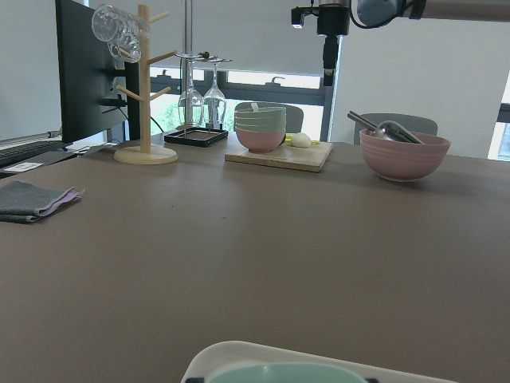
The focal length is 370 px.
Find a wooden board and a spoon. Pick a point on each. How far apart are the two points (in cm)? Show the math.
Wooden board: at (311, 159), depth ≈ 91.8 cm
Spoon: at (392, 131), depth ≈ 84.3 cm
Gap in the image plane ≈ 18.3 cm
Depth gap = 91.8 - 84.3 = 7.5 cm
Total distance = √(gap in the image plane² + depth gap²) = √(18.3² + 7.5²) = 19.8 cm
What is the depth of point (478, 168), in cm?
101.1
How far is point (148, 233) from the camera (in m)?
0.500
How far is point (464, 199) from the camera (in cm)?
73.8
